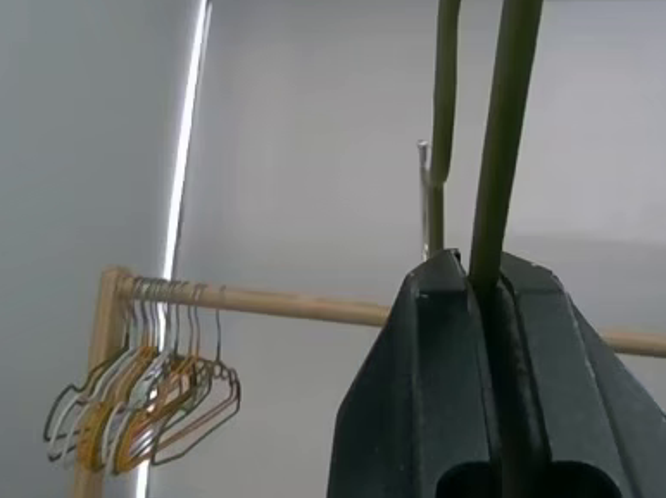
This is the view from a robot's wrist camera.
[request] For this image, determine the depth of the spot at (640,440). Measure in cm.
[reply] 6cm
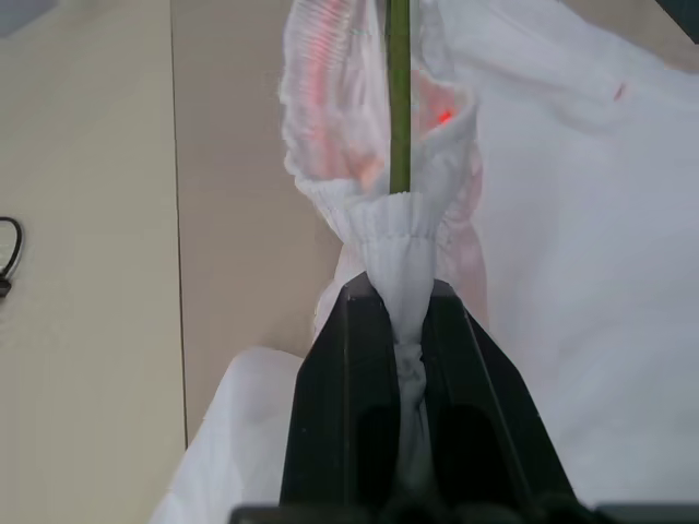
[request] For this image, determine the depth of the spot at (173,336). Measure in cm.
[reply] 31cm
